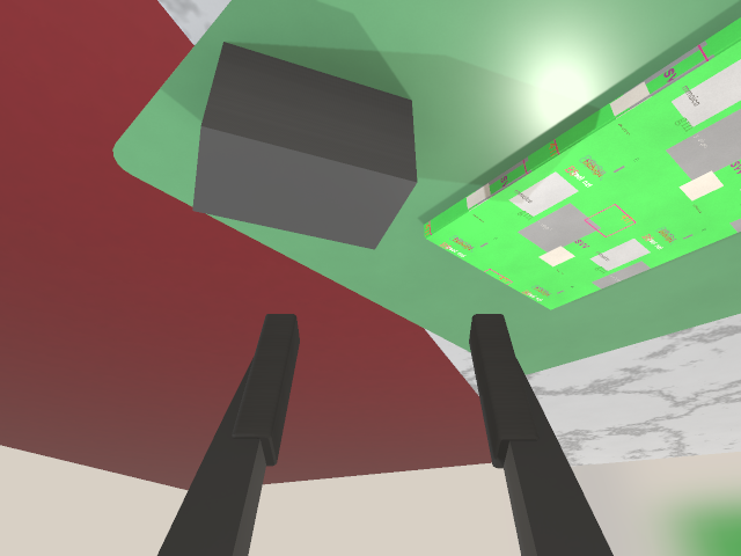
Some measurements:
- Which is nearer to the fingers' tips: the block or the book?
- The block.
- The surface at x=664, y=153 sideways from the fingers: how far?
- Right by 14.8 centimetres.
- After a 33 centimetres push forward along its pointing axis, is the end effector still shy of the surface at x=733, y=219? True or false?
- False.
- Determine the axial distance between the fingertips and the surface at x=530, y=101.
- 14.8 centimetres.
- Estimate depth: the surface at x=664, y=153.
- 26.7 centimetres.
